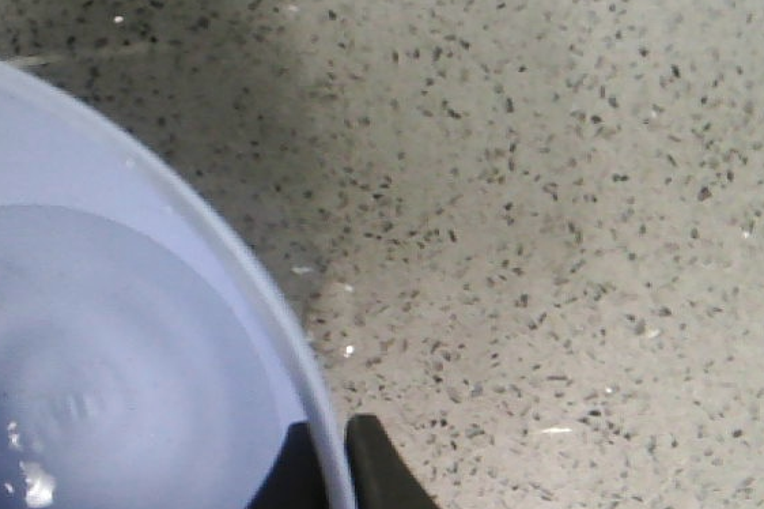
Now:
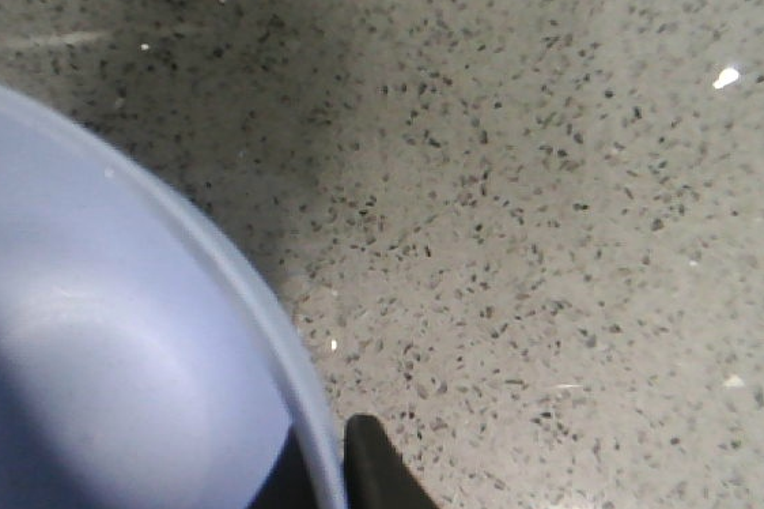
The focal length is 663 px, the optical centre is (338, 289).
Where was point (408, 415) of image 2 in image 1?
[440, 423]
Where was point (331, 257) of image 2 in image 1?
[343, 248]
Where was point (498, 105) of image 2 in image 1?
[522, 69]
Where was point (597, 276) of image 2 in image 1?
[642, 255]
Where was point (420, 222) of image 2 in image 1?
[442, 203]
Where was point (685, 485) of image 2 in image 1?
[752, 481]
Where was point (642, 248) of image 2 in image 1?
[689, 220]
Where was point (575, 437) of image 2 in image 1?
[628, 436]
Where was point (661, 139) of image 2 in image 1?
[703, 99]
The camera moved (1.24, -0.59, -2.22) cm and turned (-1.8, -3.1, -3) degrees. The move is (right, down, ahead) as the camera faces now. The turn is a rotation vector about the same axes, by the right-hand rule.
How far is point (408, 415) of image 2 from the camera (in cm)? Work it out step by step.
In image 1: (440, 423)
Lens distortion: small
Without the rotation = (440, 423) rotated by (1.8, 3.1, 3) degrees = (470, 409)
Shift in x = 470 - 408 = 62 px
Pixels from centre = 470 - 338 = 132 px
Depth = (focal length * move right - pixels from centre * move ahead) / shift = (663 * 1.24 - 132 * (-2.22)) / 62 = (822.12 - (-293.04)) / 62 = 1115.16 / 62 = 18.0 cm
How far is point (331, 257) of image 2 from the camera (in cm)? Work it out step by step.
In image 1: (343, 248)
Lens distortion: small
Without the rotation = (343, 248) rotated by (1.8, 3.1, 3) degrees = (382, 228)
Shift in x = 382 - 331 = 51 px
Pixels from centre = 382 - 338 = 44 px
Depth = (focal length * move right - pixels from centre * move ahead) / shift = (663 * 1.24 - 44 * (-2.22)) / 51 = (822.12 - (-97.68)) / 51 = 919.8 / 51 = 18.0 cm
